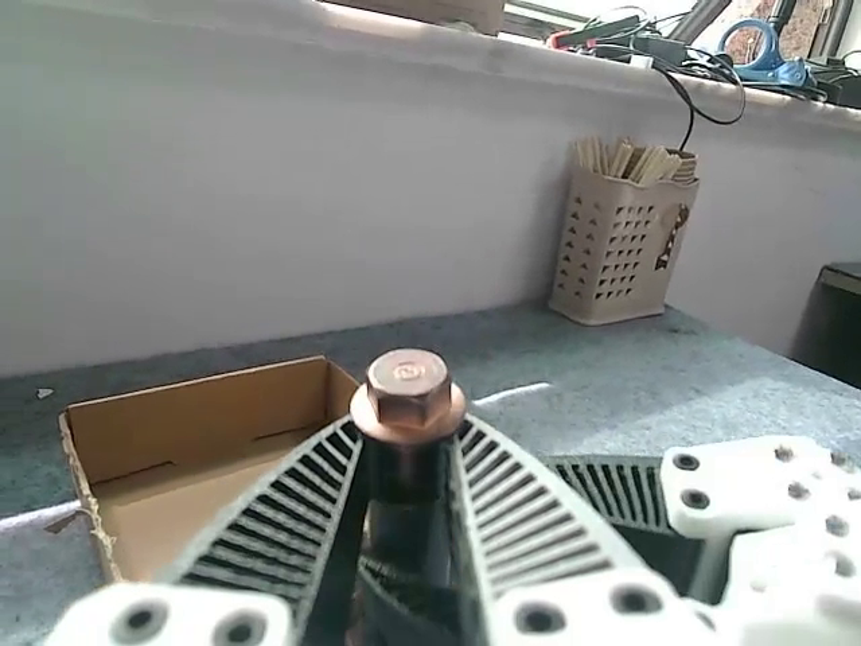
In this image, is the copper bolt at pixel column 408, row 404 narrower than 0.035 metres?
Answer: yes
Find the distance between the cardboard box at pixel column 163, row 456 and the camera. Use meters. Digits only.
Answer: 0.351
If I'm looking through this camera, how far away is the copper bolt at pixel column 408, row 404, in meters? Digits only.
Answer: 0.116
